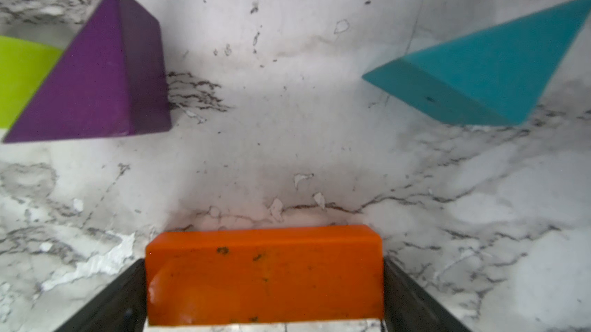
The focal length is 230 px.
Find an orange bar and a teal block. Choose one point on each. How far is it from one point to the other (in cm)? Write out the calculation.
Orange bar: pixel (281, 275), depth: about 8.6 cm
Teal block: pixel (476, 80), depth: about 7.0 cm
Offset across the image: about 8.5 cm
Depth offset = 8.6 - 7.0 = 1.6 cm
Straight-line distance = sqrt(offset across the image^2 + depth offset^2) = sqrt(8.5^2 + 1.6^2) = 8.6 cm
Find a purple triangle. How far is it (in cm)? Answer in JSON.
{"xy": [101, 95], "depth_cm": 7.0}
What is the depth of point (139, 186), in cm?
10.0
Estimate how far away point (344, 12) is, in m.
0.094
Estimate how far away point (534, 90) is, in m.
0.071
